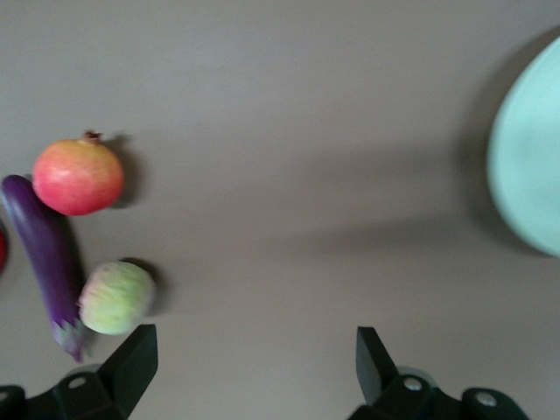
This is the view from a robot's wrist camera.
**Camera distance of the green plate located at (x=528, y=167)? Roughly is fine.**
roughly 317 mm

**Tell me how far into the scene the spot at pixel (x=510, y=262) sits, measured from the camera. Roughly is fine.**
roughly 354 mm

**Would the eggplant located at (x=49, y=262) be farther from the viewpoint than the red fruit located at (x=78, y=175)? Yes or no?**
yes

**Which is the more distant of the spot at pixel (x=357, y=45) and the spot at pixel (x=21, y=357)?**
the spot at pixel (x=21, y=357)

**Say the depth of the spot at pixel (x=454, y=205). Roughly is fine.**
roughly 343 mm

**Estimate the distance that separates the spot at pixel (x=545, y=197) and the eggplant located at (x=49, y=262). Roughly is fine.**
roughly 523 mm

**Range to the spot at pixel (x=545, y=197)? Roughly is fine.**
roughly 322 mm

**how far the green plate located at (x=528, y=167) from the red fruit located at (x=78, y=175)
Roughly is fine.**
roughly 421 mm

